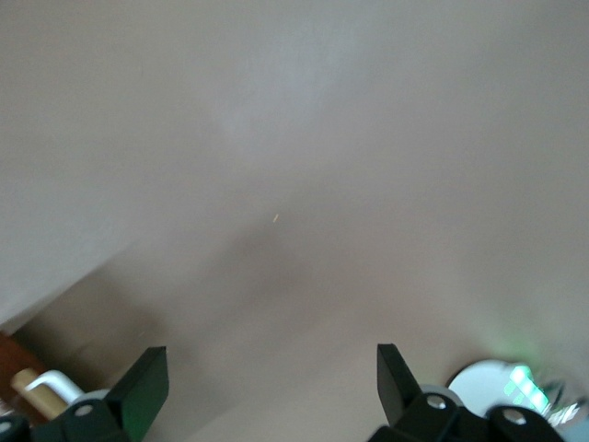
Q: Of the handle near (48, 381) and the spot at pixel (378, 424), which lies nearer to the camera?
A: It's the handle near (48, 381).
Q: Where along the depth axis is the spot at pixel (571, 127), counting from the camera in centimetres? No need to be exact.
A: 57 cm or so.
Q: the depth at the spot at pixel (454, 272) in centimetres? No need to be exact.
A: It's 62 cm away.
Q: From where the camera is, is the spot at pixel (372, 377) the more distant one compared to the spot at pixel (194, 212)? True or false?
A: true
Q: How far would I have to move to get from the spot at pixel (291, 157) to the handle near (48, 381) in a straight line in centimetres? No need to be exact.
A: It's about 45 cm.
